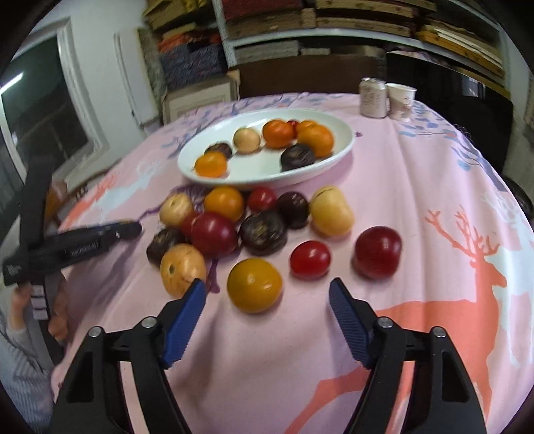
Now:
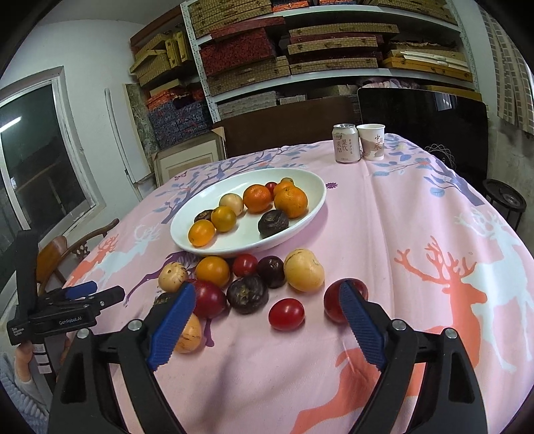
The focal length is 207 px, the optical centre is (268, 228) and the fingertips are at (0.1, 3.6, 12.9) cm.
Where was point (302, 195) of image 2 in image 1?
[329, 135]
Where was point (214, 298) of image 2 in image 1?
[224, 234]
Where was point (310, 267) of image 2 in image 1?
[341, 207]
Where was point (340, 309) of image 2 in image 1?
[372, 260]
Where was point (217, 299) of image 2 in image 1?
[227, 235]
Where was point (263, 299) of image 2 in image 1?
[282, 240]
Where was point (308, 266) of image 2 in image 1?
[339, 205]
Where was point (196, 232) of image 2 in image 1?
[206, 162]
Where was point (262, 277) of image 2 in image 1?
[283, 214]
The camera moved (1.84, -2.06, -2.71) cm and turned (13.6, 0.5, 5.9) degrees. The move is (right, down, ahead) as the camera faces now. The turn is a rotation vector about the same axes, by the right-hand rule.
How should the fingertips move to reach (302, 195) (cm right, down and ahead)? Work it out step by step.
In image 1: (329, 135)
Lens distortion: too large to triangulate
Depth by eye ≈ 28.0 cm
Right of the camera ≈ 4.7 cm
Down from the camera ≈ -4.6 cm
Offset = (right, down, depth) − fingertips = (4.7, -4.6, 28.0) − (0.1, 3.6, 12.9) = (4.6, -8.2, 15.1) cm
If I closed now, would that point be between the fingertips? no
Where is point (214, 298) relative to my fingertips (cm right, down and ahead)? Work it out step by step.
In image 1: (224, 234)
Lens distortion: too large to triangulate
Depth by eye ≈ 18.0 cm
Right of the camera ≈ -5.1 cm
Down from the camera ≈ 6.6 cm
Offset = (right, down, depth) − fingertips = (-5.1, 6.6, 18.0) − (0.1, 3.6, 12.9) = (-5.2, 3.0, 5.1) cm
If I closed now, would that point be between the fingertips? no
